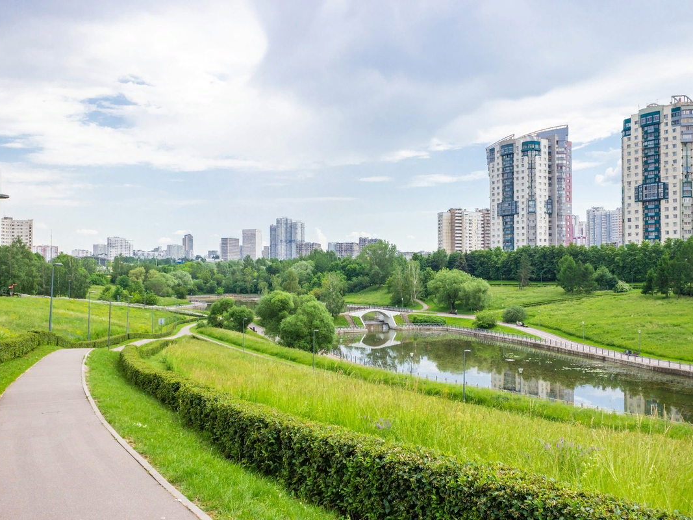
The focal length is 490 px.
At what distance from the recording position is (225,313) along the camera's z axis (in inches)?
2415

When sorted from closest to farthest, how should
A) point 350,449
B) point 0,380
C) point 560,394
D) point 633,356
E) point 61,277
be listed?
point 350,449 → point 0,380 → point 560,394 → point 633,356 → point 61,277

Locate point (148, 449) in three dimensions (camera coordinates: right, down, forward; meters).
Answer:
(-3.55, 3.40, 8.80)

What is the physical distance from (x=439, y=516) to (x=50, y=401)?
11.6 meters

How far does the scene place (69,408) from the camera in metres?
12.2

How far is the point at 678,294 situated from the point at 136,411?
242 feet

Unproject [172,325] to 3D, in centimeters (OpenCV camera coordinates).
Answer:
(-2087, 786, 5878)

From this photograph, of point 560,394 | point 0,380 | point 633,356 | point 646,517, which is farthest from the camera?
point 633,356

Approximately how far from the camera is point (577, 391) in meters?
35.9

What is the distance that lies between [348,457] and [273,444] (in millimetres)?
1808

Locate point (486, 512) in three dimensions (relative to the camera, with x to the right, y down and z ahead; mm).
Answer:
(1481, 2679, 5183)

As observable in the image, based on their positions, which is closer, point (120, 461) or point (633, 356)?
point (120, 461)

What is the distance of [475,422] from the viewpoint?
8.89 m

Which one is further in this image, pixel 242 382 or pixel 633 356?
pixel 633 356

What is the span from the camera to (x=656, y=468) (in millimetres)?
6429

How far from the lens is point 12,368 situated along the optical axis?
58.6ft

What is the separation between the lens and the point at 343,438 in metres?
6.94

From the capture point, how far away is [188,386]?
465 inches

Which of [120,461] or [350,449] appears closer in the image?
[350,449]

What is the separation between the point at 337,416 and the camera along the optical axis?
30.8ft

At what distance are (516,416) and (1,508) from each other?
9389 mm

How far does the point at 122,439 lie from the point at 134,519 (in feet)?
12.3

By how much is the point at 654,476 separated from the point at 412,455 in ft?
10.2
